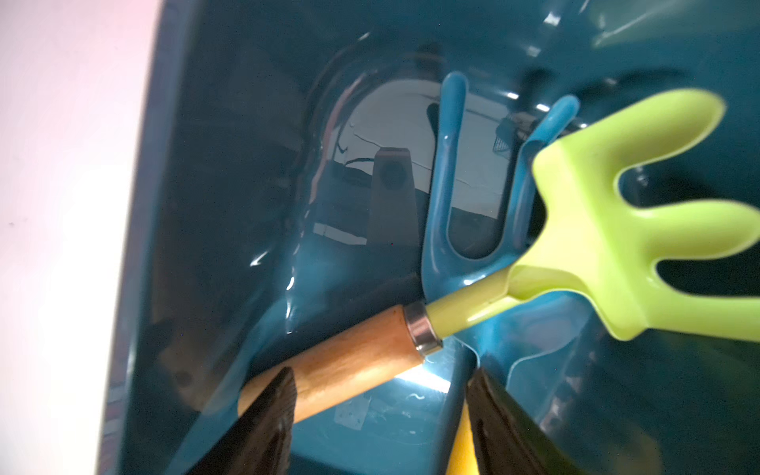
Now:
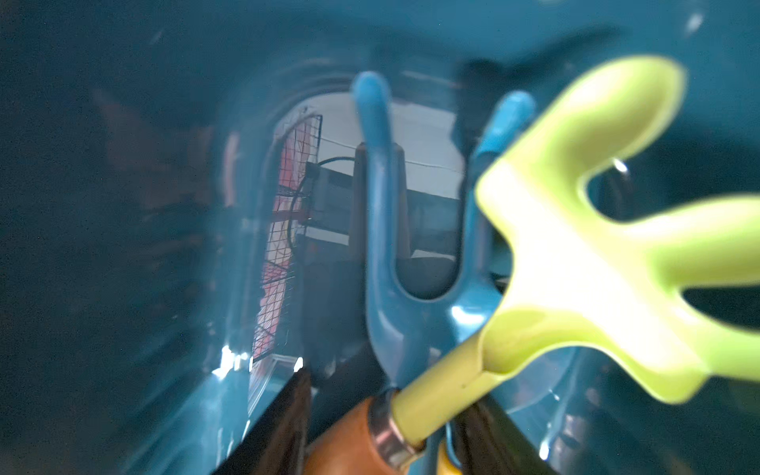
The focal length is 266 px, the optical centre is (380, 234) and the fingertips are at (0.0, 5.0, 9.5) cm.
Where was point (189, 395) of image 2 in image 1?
[270, 305]
